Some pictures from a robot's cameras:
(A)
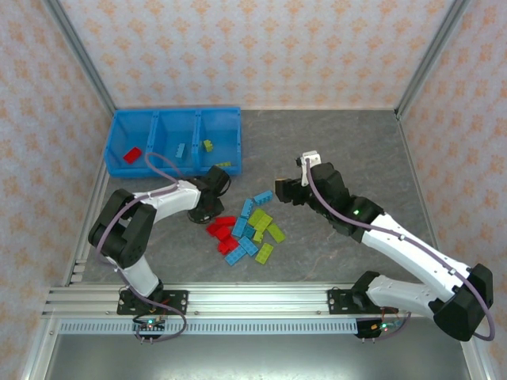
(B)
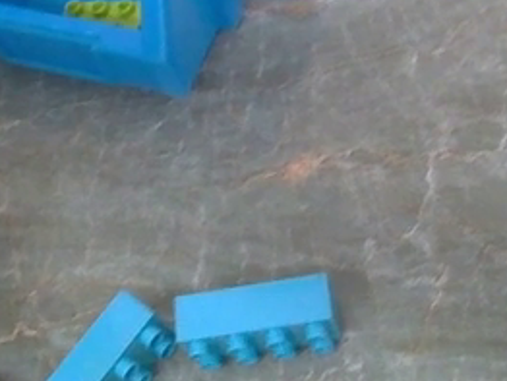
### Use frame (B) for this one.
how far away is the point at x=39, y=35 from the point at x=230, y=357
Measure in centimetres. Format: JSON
{"result_cm": 18.0}

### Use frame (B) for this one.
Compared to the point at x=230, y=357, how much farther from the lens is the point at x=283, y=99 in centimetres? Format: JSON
{"result_cm": 5.4}

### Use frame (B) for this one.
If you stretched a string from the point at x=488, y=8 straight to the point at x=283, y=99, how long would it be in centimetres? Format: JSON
{"result_cm": 11.7}

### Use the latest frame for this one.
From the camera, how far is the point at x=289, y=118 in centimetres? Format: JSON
{"result_cm": 38.2}

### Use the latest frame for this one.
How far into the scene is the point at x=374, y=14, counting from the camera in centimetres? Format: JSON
{"result_cm": 40.0}

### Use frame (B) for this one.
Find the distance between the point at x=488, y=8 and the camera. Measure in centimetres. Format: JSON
{"result_cm": 38.6}

